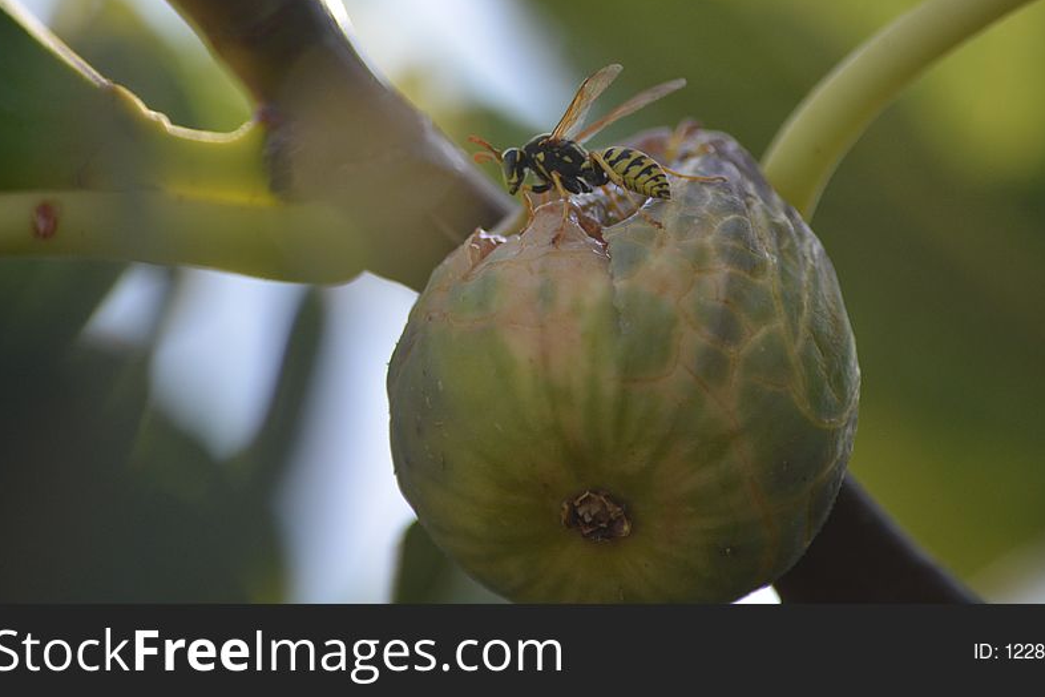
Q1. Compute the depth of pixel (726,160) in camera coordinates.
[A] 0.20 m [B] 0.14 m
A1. [A] 0.20 m

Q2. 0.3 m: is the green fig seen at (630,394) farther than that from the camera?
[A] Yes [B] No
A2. [B] No

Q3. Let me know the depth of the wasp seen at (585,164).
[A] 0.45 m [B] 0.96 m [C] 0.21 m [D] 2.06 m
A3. [C] 0.21 m

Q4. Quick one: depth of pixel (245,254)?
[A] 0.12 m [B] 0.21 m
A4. [B] 0.21 m

